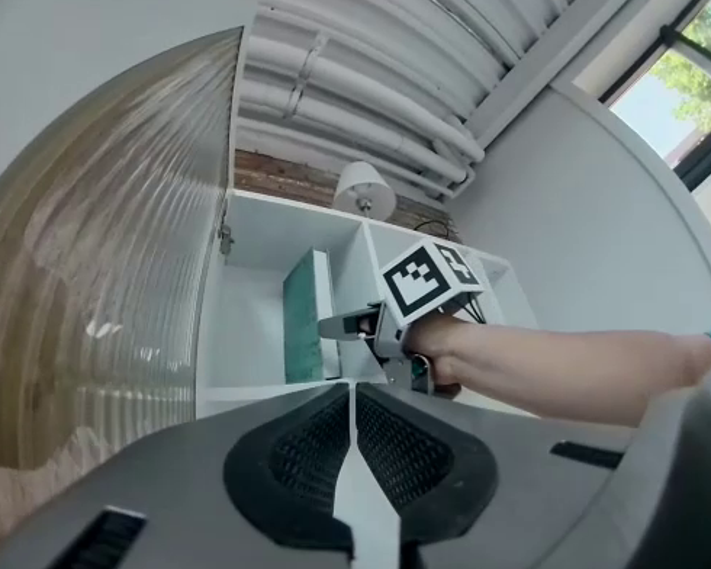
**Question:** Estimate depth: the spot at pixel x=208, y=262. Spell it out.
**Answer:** twenty-two centimetres

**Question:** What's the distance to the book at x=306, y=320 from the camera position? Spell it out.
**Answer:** thirty-nine centimetres

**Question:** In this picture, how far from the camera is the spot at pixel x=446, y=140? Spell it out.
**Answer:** eighty-nine centimetres

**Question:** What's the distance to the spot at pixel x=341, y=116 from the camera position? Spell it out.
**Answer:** seventy-four centimetres

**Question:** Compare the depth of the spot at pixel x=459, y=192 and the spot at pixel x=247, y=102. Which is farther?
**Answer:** the spot at pixel x=459, y=192

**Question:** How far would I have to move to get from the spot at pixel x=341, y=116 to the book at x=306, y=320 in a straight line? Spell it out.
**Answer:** eighty-one centimetres

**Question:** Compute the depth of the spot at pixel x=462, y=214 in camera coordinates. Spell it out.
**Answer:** one hundred thirty-five centimetres

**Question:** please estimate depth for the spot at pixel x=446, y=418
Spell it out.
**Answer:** seven centimetres

